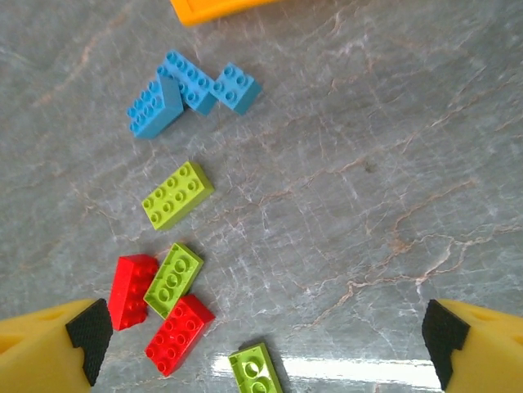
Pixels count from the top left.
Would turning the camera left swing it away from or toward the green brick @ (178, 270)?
toward
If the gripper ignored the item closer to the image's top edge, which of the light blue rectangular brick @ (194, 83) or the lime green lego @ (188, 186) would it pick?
the lime green lego
